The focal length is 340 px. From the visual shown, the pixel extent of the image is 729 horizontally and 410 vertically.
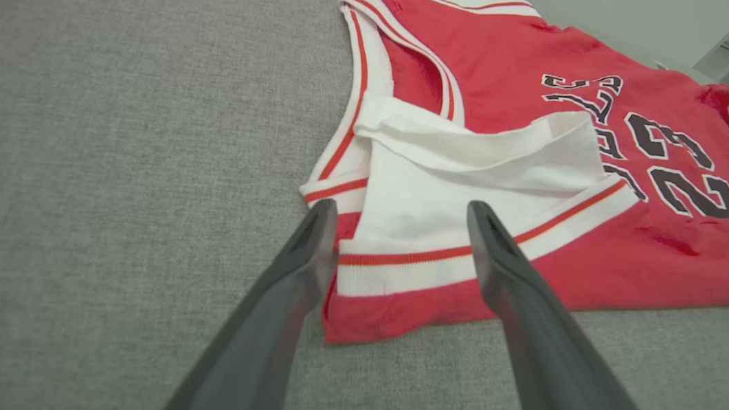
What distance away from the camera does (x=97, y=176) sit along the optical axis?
122 millimetres

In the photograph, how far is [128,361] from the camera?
0.101 m

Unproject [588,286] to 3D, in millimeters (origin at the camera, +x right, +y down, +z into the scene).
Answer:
(100, 37, 142)

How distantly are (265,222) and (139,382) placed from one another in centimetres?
6.0

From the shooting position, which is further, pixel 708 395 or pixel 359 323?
pixel 708 395

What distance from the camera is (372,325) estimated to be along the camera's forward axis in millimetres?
112

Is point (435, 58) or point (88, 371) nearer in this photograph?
point (88, 371)

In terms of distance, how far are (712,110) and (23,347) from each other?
0.483m

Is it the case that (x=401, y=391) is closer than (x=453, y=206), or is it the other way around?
(x=401, y=391)

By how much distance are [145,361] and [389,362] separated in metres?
0.075

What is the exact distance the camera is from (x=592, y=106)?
22.0cm

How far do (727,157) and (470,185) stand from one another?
26.3cm

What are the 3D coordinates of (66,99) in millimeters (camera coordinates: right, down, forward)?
(-115, -41, 133)

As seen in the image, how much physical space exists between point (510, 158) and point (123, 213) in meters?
0.153

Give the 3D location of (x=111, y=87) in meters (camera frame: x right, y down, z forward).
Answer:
(-0.103, -0.048, 0.141)

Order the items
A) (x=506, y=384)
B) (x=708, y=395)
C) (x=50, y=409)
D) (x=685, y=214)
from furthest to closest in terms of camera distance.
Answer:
(x=685, y=214) > (x=708, y=395) > (x=506, y=384) > (x=50, y=409)

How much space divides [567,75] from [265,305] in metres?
0.271

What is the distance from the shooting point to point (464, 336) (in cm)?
12.7

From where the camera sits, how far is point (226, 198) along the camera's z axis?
5.07 inches

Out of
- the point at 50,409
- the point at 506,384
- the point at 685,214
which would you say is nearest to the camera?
the point at 50,409

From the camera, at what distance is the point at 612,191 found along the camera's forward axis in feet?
0.515

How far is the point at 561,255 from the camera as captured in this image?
0.146m

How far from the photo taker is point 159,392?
0.326ft
